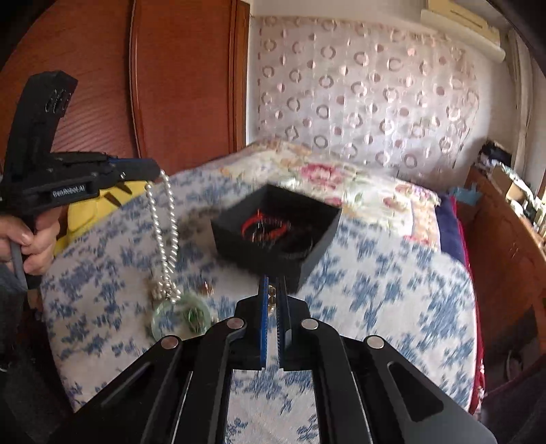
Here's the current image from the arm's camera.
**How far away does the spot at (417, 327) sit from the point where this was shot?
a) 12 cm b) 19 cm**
b

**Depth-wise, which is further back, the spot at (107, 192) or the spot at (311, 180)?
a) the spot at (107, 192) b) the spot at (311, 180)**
b

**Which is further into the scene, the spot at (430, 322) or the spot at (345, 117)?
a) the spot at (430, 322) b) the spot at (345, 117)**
b

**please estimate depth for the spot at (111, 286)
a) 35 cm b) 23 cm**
b

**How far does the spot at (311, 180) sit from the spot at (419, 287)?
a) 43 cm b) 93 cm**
b

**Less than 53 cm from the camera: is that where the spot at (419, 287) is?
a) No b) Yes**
b

